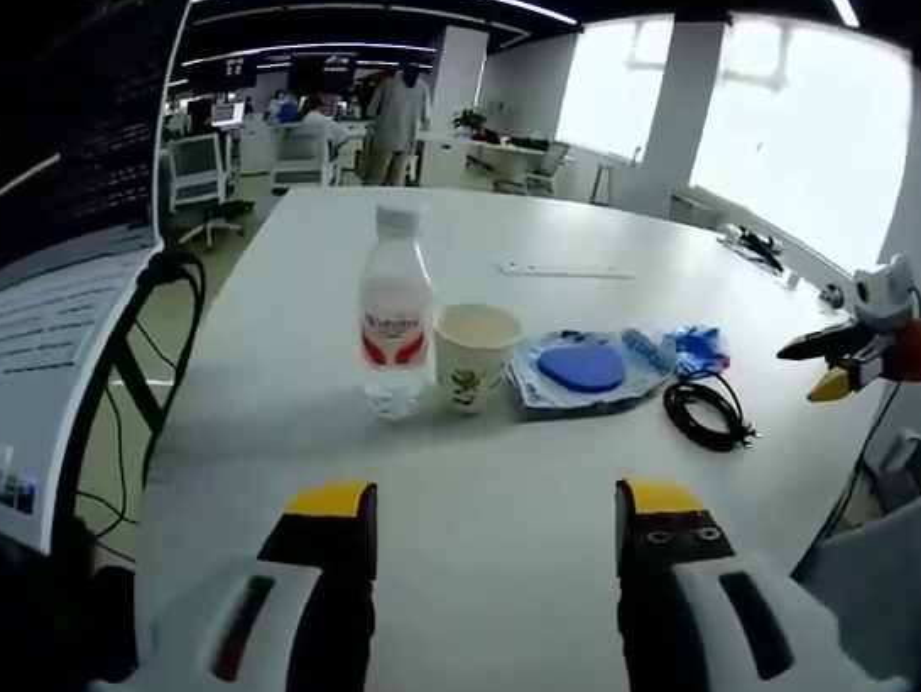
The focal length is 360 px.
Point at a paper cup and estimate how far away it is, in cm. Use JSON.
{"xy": [470, 347], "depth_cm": 26.7}
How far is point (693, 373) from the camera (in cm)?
41.8
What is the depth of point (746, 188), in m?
2.14
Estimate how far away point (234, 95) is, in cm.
199.8
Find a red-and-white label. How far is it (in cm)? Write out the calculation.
Pixel: (394, 340)
Endpoints: (363, 338), (427, 342)
Span in pixels = √((427 − 363)² + (342 − 338)²) = 64 px
True span ≈ 4.7 cm
Depth = focal length × true span / span in pixels = 360 × 4.7 / 64 = 26.4 cm
